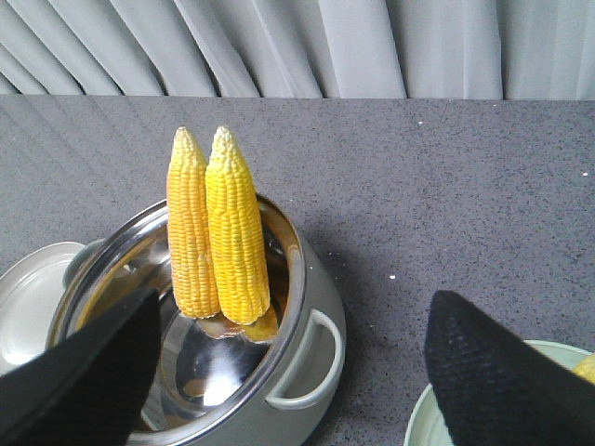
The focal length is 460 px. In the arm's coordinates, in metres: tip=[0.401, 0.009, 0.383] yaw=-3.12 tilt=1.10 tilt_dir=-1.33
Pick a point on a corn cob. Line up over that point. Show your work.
Corn cob: pixel (232, 204)
Going straight down, the gripper lands: below the picture
Gap right in the picture ~ -0.112 m
Gap up in the picture ~ 0.185 m
Picture right, in the arm's axes = (cos(yaw), sin(yaw)) = (cos(-3.12), sin(-3.12)) = (-1.000, -0.022)
Picture up, in the arm's axes = (-sin(yaw), cos(yaw)) = (0.022, -1.000)
Move = gap right * picture right + gap up * picture up = -0.112 * (-1.000, -0.022) + 0.185 * (0.022, -1.000) = (0.116, -0.183) m
New position = tip + move = (0.401, 0.009) + (0.116, -0.183) = (0.517, -0.174) m
Distance to move = sqrt(0.116**2 + (-0.183)**2) = 0.217 m
Lined up already (within 0.02 m)? 0.217 >= 0.02, so no
